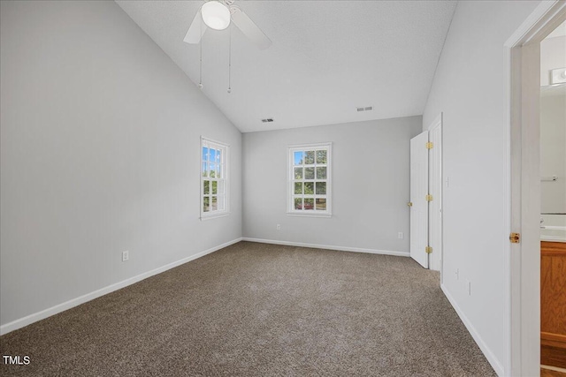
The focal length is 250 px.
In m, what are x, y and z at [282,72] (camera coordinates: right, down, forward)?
(-0.01, -1.73, 3.69)

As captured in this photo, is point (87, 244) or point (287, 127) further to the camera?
point (287, 127)

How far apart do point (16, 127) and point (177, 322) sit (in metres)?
2.21

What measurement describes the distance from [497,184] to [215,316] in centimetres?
253

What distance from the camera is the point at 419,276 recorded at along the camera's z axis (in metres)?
3.37

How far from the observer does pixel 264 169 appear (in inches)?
210

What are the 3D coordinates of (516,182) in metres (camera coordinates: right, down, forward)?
(1.39, -0.04, 1.47)

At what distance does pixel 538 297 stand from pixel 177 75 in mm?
4590

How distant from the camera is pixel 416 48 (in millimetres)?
3051

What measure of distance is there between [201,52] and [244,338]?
11.8ft

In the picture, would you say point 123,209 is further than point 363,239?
No

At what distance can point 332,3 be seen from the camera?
2654mm

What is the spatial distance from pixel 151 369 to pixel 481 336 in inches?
94.1

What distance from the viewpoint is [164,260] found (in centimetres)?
362

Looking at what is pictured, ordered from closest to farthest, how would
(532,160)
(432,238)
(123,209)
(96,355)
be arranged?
1. (532,160)
2. (96,355)
3. (123,209)
4. (432,238)

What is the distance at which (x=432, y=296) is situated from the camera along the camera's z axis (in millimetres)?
2775

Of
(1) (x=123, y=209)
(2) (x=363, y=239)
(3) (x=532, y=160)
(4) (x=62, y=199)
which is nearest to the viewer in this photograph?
(3) (x=532, y=160)

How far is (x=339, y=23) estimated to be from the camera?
2.85 m

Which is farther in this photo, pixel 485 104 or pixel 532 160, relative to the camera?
pixel 485 104

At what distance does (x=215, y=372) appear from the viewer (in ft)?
5.37

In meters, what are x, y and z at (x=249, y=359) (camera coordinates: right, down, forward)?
(-0.24, 1.22, 1.76)

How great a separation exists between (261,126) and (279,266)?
2.87 meters

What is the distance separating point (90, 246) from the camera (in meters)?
2.70
